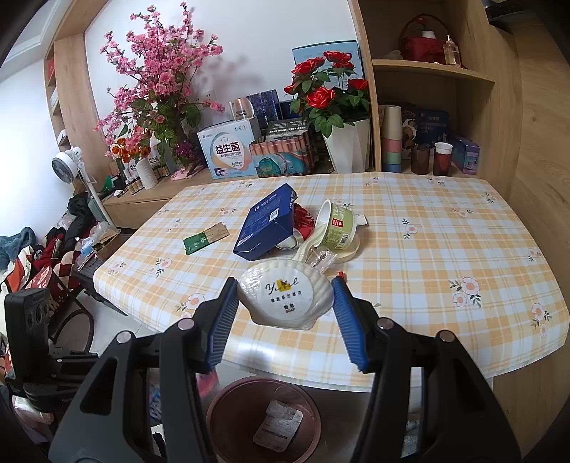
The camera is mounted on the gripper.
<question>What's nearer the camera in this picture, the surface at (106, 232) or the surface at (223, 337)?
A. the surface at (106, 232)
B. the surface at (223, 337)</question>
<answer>B</answer>
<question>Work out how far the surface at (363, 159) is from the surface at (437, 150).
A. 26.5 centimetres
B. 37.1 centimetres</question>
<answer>A</answer>
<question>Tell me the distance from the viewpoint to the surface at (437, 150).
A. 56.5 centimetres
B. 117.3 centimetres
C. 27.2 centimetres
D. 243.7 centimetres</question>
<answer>A</answer>
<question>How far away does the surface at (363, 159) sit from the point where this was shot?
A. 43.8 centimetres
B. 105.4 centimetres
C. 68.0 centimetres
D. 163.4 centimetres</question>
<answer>C</answer>
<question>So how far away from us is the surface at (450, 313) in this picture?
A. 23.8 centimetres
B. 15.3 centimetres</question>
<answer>A</answer>
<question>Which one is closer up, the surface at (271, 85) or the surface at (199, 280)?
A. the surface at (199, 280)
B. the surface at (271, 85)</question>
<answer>A</answer>
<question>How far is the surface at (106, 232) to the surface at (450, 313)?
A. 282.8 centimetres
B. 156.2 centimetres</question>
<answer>B</answer>
